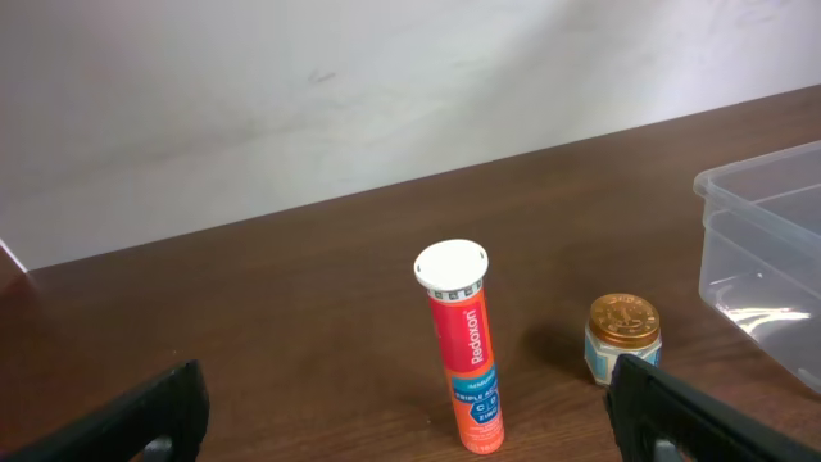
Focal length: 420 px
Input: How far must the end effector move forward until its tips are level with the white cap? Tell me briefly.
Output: 8.4 cm more.
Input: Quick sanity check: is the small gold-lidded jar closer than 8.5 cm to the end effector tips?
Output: No
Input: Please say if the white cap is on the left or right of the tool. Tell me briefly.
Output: I'd say right.
